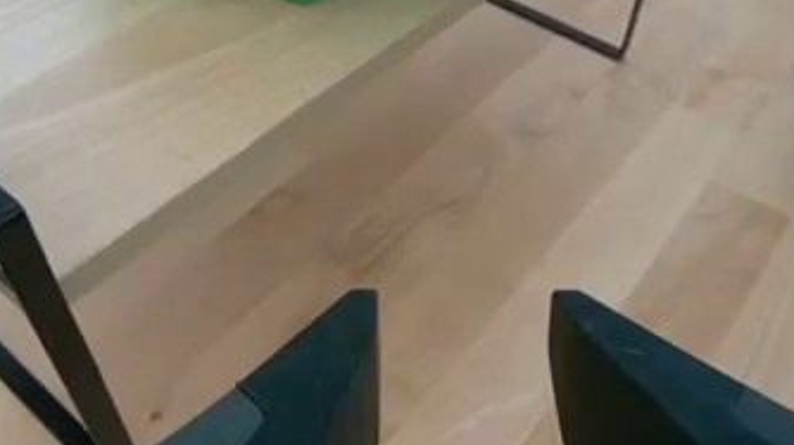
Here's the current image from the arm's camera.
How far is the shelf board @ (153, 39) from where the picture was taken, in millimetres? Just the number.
279
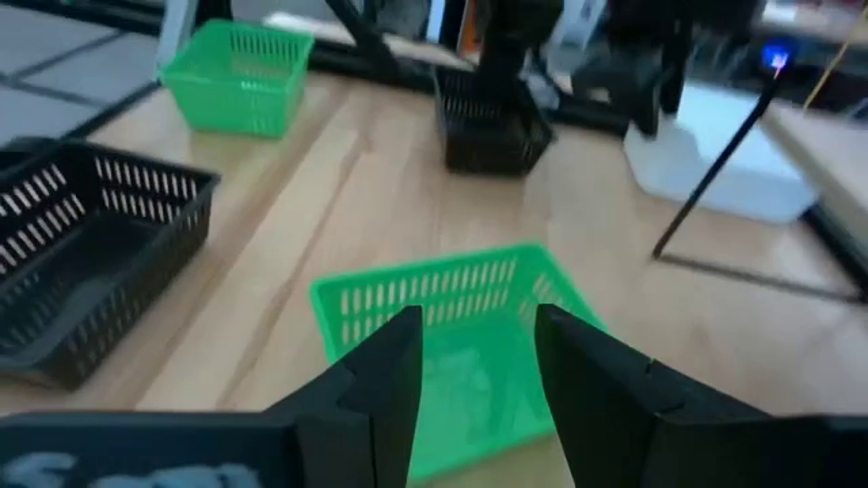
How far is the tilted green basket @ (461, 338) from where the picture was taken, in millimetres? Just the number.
294
